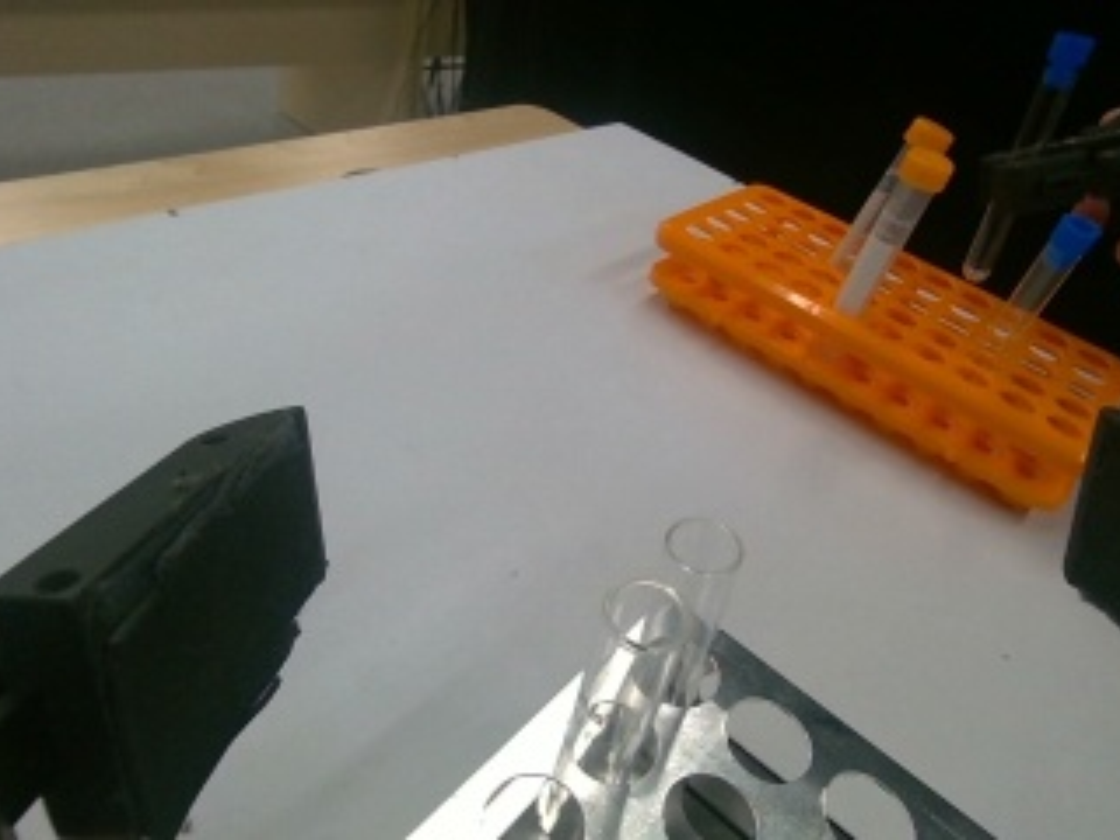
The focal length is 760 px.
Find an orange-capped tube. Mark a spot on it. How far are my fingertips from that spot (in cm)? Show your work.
Where the fingertips would meet: at (680, 433), depth ~ 11.2 cm
Orange-capped tube: at (925, 173), depth ~ 32.1 cm
Ahead = object depth - fingertip depth = 32.1 - 11.2 = 20.9 cm
Right of the fingertips ~ 12.3 cm
Down from the fingertips ~ -10.7 cm
Straight-line distance = sqrt(ahead**2 + right**2 + down**2) = sqrt(20.9**2 + 12.3**2 + (-10.7)**2) = 26.5 cm
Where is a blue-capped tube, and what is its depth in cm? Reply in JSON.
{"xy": [1079, 232], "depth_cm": 31.3}
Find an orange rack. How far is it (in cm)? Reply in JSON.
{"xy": [992, 411], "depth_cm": 33.9}
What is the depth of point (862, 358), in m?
0.37
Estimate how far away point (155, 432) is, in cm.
28.2
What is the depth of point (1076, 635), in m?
0.31
